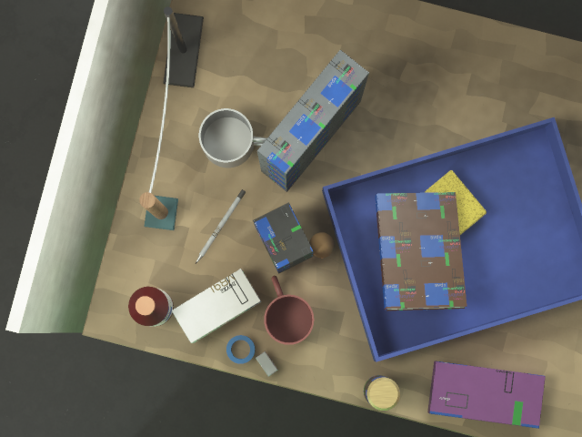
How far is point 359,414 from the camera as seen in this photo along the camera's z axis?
3451 mm

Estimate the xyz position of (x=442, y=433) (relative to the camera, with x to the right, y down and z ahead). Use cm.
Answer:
(33.8, 48.0, 344.8)

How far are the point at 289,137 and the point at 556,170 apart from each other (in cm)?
54.2

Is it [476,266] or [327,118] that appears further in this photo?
[476,266]

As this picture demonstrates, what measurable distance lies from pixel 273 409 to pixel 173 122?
3.357 feet

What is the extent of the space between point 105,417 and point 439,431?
0.75 metres

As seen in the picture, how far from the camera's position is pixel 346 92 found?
233.1 cm

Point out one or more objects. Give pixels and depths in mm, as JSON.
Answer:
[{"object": "box", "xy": [313, 121], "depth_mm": 2328}]

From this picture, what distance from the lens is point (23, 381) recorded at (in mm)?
3458

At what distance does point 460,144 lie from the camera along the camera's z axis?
2627 mm

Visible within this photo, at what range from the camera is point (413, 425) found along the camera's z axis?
3449 millimetres

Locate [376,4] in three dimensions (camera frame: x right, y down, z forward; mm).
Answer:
(146, -366, 2645)

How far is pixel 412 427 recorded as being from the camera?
11.315 feet

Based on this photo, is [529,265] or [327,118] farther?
[529,265]

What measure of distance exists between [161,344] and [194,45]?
0.51 m

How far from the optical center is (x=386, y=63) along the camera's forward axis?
263.8 centimetres

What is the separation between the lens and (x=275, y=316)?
2603mm
